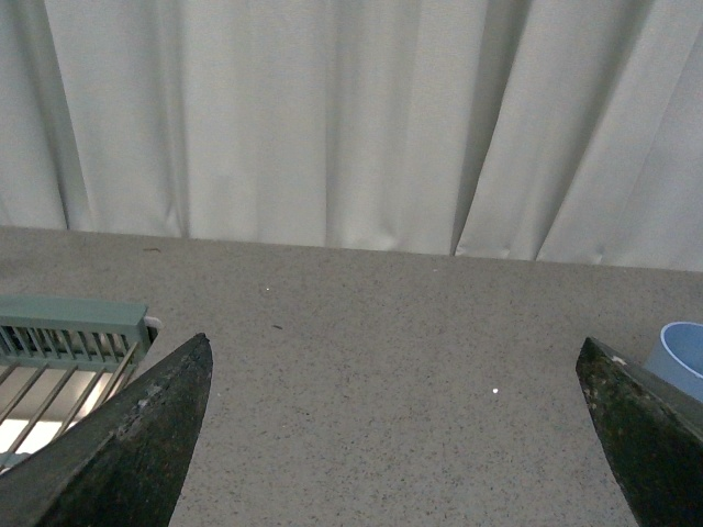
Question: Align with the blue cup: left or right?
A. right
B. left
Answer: A

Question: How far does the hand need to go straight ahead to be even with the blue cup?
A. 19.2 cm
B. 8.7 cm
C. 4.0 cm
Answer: A

